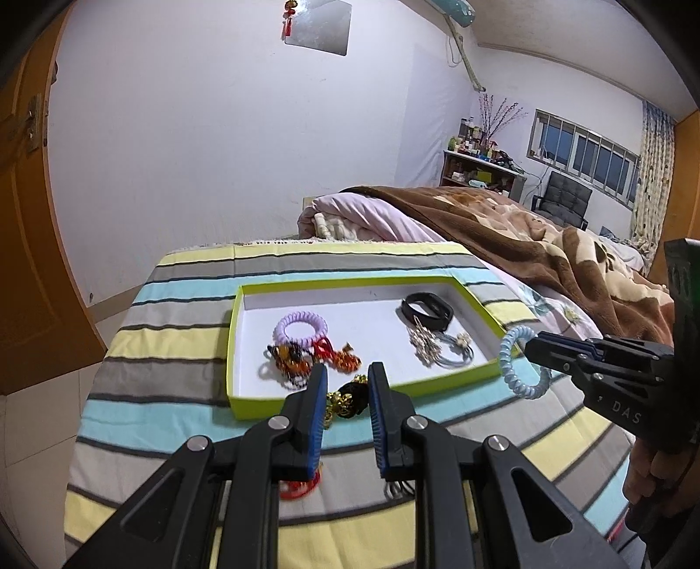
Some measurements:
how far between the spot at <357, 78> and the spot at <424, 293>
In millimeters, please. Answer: about 1514 millimeters
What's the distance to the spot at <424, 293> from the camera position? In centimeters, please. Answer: about 33.6 centimeters
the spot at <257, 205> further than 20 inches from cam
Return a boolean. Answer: true
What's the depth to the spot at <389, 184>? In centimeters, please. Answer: about 182.0 centimeters
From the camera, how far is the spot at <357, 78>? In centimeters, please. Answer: about 115.7 centimeters
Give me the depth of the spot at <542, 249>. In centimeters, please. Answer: about 65.0 centimeters
